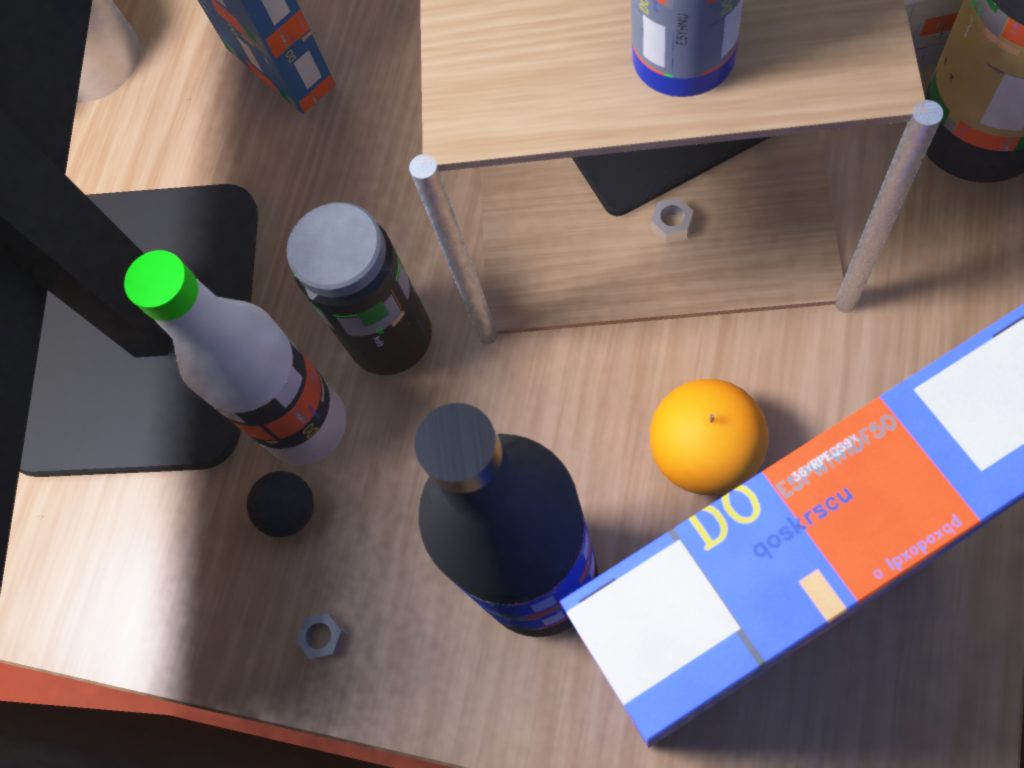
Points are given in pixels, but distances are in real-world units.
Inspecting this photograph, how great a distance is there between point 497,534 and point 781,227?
37.4cm

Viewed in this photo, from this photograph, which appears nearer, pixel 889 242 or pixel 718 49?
pixel 718 49

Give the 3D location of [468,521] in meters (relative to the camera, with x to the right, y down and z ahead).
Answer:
(-0.018, 0.057, 0.433)

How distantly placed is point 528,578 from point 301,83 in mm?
468

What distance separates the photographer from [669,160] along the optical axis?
0.73 m

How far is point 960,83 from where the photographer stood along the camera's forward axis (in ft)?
2.12

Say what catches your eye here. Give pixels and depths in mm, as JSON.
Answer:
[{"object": "box", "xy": [811, 536], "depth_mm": 357}, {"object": "ball", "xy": [280, 504], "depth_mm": 652}]

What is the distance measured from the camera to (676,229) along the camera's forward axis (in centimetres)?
70.6

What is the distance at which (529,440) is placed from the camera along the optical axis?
49.0 centimetres

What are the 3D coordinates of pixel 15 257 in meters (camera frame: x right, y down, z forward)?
(-0.282, -0.072, 0.588)

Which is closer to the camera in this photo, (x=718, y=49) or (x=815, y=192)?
(x=718, y=49)

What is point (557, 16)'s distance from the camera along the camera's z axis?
0.53 m

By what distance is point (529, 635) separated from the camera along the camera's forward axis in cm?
64.0

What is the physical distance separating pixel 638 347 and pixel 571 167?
146 millimetres

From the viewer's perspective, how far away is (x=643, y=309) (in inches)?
27.71

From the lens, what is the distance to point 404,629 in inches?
25.88

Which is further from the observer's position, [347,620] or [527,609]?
[347,620]

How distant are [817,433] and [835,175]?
7.48 inches
